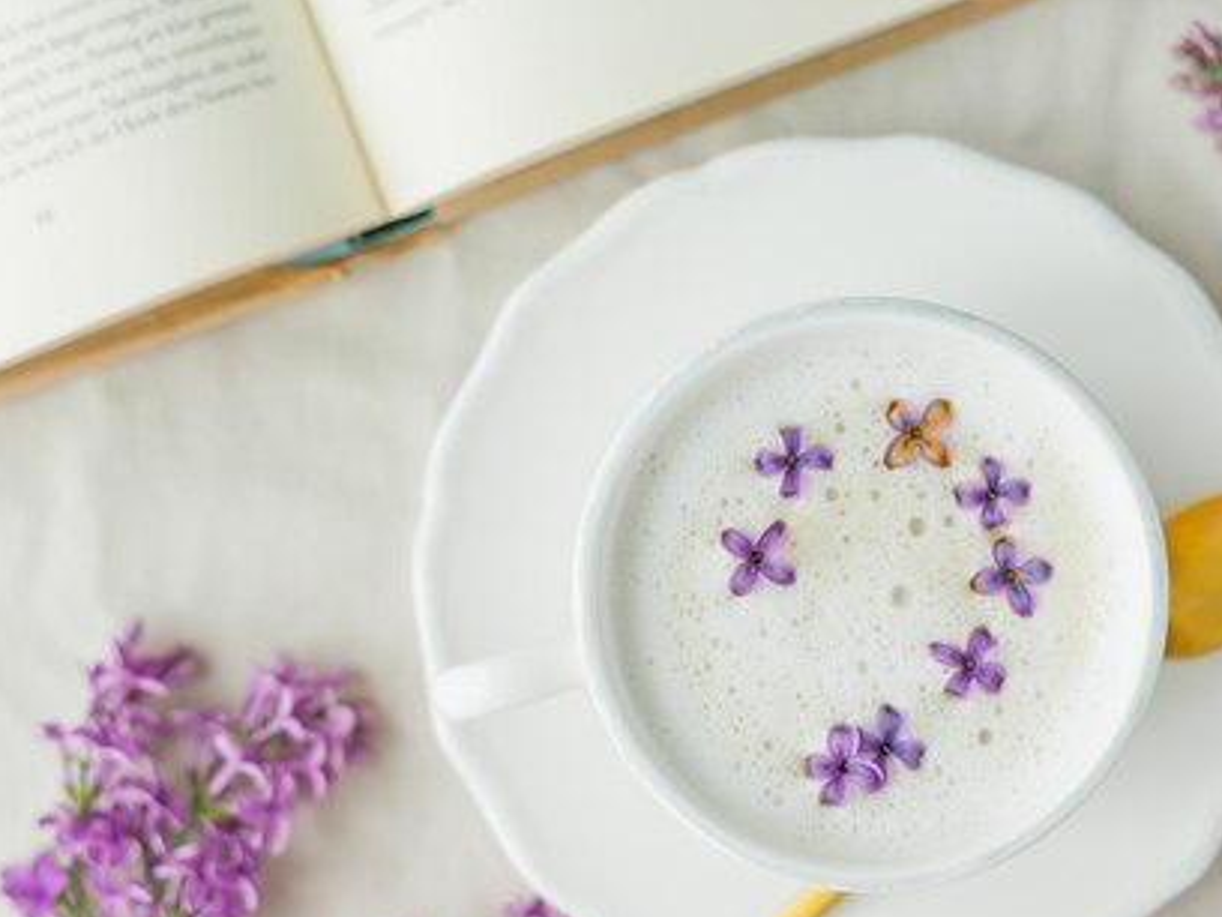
**How far does the cup handle lie from the point of view of this shot? Reply in plain English.**
Close to 50.3 cm.

**Could you tell me how far apart the white ceramic cup located at [609, 663] and the white saucer located at [699, 301] really are? Reply in plain English.**
Approximately 7.6 cm.

**i need the depth for the white saucer
Reply in plain English.**
Depth: 55.1 cm.

**need distance the cup handle located at [507, 681] to the lilac sprig located at [178, 813]
Reply in plain English.**
About 11.8 cm, straight-line.

